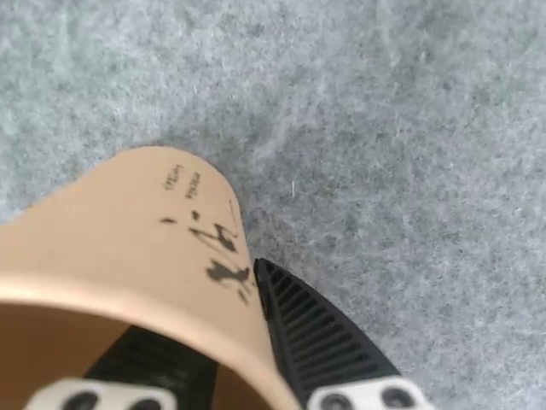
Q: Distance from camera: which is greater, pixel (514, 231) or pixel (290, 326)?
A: pixel (514, 231)
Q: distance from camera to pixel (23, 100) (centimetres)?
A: 12.8cm
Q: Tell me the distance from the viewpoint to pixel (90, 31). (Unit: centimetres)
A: 12.8cm
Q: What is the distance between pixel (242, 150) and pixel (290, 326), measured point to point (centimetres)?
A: 6.6cm
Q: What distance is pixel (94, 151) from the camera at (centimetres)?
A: 13.2cm
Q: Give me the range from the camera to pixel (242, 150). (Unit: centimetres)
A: 13.7cm
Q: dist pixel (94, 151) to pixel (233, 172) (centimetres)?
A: 4.8cm
